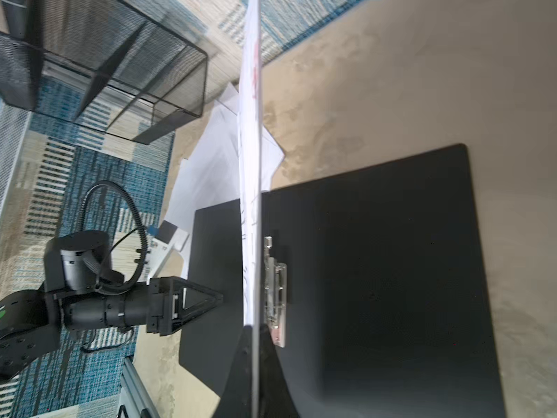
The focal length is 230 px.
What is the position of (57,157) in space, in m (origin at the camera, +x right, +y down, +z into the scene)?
(-0.601, -0.132, 0.578)

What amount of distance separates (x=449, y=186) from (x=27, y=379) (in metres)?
0.957

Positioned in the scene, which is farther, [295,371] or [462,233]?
[295,371]

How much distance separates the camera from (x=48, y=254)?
249 mm

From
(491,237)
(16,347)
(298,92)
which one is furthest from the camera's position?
(298,92)

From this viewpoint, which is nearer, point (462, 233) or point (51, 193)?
point (462, 233)

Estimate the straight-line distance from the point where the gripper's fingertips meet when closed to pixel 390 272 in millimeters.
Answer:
192

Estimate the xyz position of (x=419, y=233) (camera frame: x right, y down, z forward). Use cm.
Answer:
(12.9, 2.1, 23.3)

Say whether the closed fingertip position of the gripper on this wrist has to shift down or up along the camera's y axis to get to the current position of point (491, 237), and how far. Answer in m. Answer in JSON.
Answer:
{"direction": "up", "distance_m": 0.029}

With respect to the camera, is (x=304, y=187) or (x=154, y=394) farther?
(x=154, y=394)

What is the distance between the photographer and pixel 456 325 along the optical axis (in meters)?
0.206

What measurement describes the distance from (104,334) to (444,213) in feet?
2.875

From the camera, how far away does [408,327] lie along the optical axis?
226 millimetres

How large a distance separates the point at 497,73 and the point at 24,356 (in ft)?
1.753

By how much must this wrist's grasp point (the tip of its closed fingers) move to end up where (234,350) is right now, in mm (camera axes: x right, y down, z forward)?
(-62, 163, 281)

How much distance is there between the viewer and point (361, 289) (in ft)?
0.853

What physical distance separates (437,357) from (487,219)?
11.2 centimetres

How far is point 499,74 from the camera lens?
0.708 ft

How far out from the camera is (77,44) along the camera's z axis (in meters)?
0.467

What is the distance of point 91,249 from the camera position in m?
0.267

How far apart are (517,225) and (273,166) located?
0.277 m

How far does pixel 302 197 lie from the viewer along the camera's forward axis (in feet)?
1.097

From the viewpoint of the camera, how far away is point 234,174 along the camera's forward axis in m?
0.460

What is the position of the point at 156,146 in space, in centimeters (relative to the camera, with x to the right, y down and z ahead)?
(-42.1, -20.1, 76.6)

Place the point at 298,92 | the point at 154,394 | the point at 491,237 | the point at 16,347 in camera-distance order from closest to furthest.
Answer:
1. the point at 491,237
2. the point at 16,347
3. the point at 298,92
4. the point at 154,394

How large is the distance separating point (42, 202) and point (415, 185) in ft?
2.679

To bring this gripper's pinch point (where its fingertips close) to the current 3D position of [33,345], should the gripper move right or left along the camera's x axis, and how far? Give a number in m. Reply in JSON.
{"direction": "left", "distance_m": 0.267}
